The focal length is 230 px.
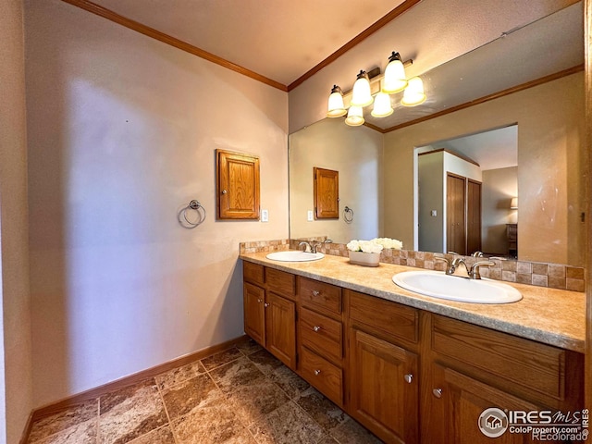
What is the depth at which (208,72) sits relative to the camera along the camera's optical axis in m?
1.88

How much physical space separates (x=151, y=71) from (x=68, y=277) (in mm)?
1453

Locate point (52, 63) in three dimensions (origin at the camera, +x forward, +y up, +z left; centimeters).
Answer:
(133, 91, 140)

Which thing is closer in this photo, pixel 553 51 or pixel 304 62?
pixel 553 51

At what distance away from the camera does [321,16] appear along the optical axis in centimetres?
152

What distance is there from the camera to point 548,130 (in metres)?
1.03

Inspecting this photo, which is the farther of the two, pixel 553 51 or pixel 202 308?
pixel 202 308

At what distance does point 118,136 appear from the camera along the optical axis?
1.51 metres

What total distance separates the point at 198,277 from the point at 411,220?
1.64m

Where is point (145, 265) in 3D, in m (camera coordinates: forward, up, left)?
(1.61, -0.31, 1.05)

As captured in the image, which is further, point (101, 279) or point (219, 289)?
point (219, 289)

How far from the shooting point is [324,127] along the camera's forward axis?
6.88 feet

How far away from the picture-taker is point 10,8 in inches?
42.7

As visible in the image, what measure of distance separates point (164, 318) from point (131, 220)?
74 cm

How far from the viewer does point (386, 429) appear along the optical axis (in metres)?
1.03

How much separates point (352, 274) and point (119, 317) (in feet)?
5.05

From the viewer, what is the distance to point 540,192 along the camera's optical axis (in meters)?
1.05

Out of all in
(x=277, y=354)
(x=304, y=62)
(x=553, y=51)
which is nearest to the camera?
(x=553, y=51)

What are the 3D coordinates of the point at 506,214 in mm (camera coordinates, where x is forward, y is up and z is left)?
(1163, 40, -1059)

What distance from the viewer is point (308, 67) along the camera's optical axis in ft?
6.72

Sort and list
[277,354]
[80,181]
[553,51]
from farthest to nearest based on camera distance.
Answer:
[277,354], [80,181], [553,51]

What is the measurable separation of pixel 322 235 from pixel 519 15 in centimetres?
171

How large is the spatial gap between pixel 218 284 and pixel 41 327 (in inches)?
39.9
